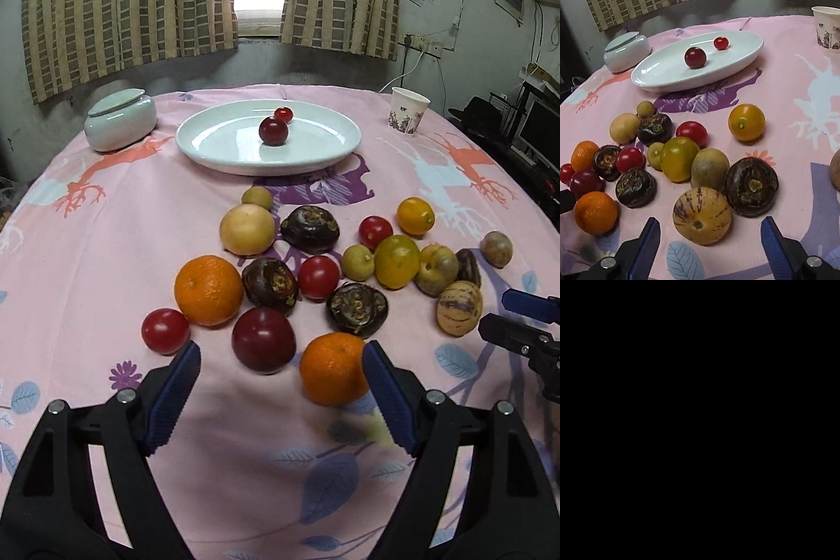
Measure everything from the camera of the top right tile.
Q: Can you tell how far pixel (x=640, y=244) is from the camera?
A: Roughly 3.4 inches
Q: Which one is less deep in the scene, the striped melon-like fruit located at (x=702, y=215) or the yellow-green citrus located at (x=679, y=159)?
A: The striped melon-like fruit
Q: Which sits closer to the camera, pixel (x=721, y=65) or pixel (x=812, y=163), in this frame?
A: Pixel (x=812, y=163)
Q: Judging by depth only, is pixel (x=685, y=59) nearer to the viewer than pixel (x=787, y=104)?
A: Nope
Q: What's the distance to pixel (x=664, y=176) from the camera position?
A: Roughly 8.3 inches
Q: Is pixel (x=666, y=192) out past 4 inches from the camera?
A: Yep
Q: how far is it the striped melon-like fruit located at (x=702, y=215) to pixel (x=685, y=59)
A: Roughly 12.2 inches
